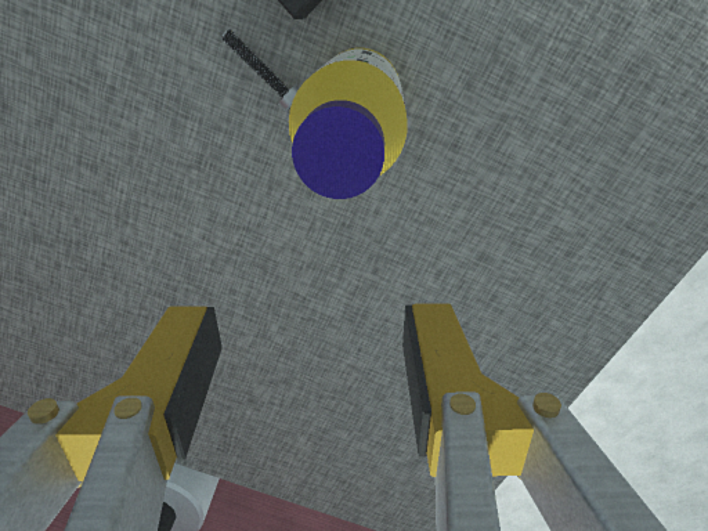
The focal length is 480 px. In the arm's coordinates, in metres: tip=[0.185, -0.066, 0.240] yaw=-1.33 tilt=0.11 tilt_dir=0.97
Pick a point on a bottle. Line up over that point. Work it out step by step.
Bottle: at (346, 129)
Spot straight below the gripper: (356, 141)
Error right in the image ≈ 0.005 m (measured in the arm's xy plane; from this camera angle, the point appears left of the landing spot)
Error up in the image ≈ 0.037 m
Image right, in the arm's axes = (cos(yaw), sin(yaw)) = (cos(-1.33), sin(-1.33)) = (0.238, -0.971)
Image up, in the arm's axes = (-sin(yaw), cos(yaw)) = (0.971, 0.238)
Move = error right × image right + error up × image up = 0.005 × (0.238, -0.971) + 0.037 × (0.971, 0.238) = (0.037, 0.004) m
Target = tip + move = (0.185, -0.066) + (0.037, 0.004) = (0.222, -0.062) m
Distance to move = √(0.037² + 0.004²) = 0.037 m
Lined up before moving (within 0.02 m)? 0.037 ≥ 0.02, so no
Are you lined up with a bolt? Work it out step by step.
Bolt: at (260, 68)
Spot straight below the gripper: (356, 141)
Error right in the image ≈ -0.052 m
Error up in the image ≈ 0.043 m
Image right, in the arm's axes = (cos(yaw), sin(yaw)) = (cos(-1.33), sin(-1.33)) = (0.238, -0.971)
Image up, in the arm's axes = (-sin(yaw), cos(yaw)) = (0.971, 0.238)
Move = error right × image right + error up × image up = -0.052 × (0.238, -0.971) + 0.043 × (0.971, 0.238) = (0.029, 0.061) m
Target = tip + move = (0.185, -0.066) + (0.029, 0.061) = (0.214, -0.005) m
Distance to move = √(0.029² + 0.061²) = 0.068 m
Lined up (within 0.02 m)? 0.068 ≥ 0.02, so no
